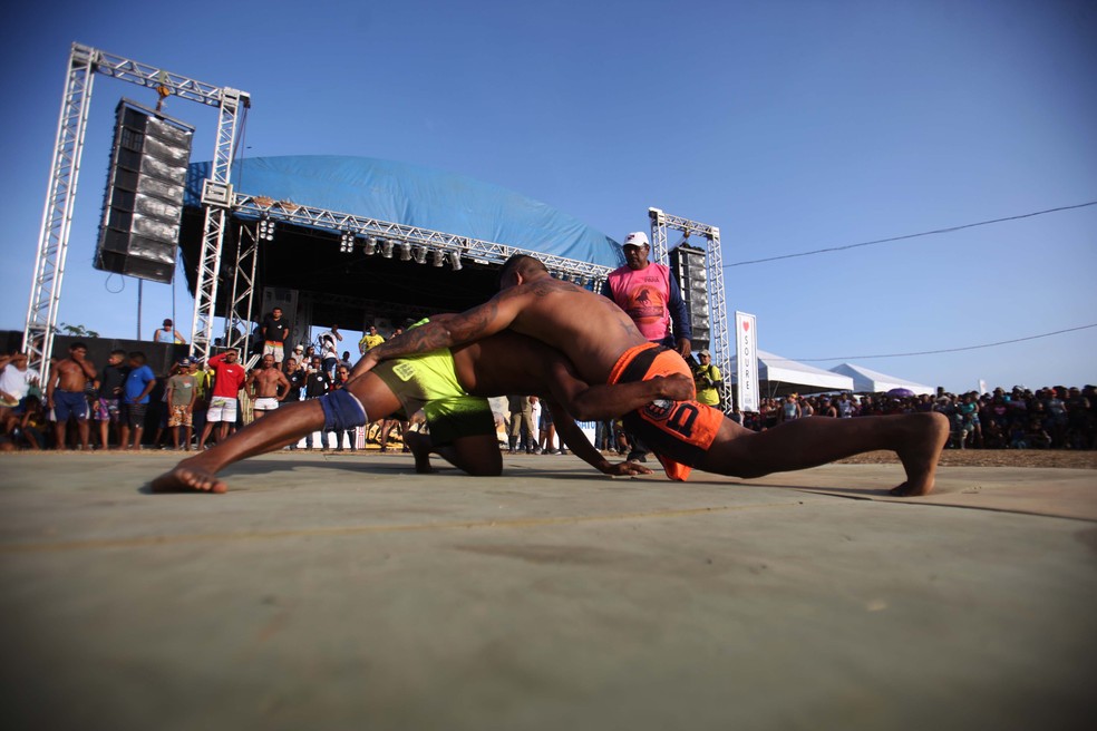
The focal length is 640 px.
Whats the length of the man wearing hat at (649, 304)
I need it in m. about 1.74 m
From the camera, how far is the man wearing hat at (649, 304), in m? about 4.70 m
